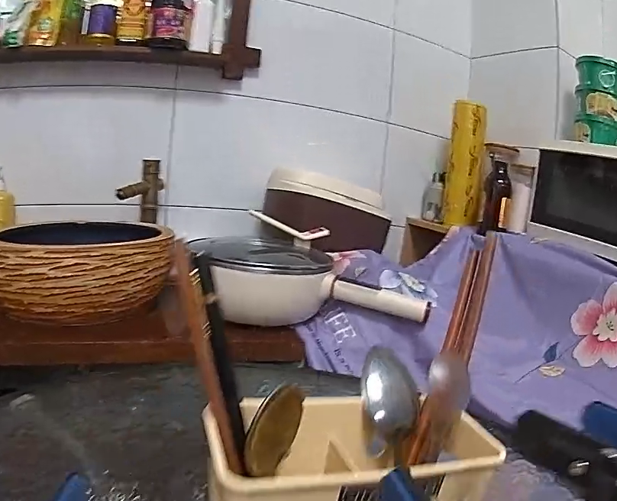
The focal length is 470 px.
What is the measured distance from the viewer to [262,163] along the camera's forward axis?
1.217 m

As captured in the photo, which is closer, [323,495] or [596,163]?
[323,495]

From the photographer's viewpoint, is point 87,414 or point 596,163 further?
point 596,163

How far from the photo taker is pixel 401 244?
1.421 metres

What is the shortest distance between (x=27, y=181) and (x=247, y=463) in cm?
105.5

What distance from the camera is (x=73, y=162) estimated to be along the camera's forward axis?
1.026 meters

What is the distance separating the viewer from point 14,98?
3.081ft

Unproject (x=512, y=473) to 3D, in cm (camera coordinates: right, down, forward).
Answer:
(24.1, 23.5, 45.3)

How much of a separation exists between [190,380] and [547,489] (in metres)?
0.474

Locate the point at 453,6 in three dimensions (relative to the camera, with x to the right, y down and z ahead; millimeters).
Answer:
(498, -825, 1358)

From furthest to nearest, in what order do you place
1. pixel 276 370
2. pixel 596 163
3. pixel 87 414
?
pixel 596 163 → pixel 276 370 → pixel 87 414

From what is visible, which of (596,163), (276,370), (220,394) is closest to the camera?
(220,394)

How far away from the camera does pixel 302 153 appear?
1.255 metres

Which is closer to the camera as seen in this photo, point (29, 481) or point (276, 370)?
point (29, 481)

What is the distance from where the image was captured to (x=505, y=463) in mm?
474

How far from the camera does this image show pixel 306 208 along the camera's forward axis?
1.020 meters

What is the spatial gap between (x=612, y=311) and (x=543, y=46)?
31.13 inches

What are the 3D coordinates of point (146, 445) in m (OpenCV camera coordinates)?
(-0.163, 0.196, 0.425)

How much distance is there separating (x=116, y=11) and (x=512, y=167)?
1.032 m

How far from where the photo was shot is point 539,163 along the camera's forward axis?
3.483ft

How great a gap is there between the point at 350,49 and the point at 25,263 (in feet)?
3.360

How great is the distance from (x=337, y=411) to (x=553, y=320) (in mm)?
769

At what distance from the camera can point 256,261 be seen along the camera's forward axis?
2.626 ft
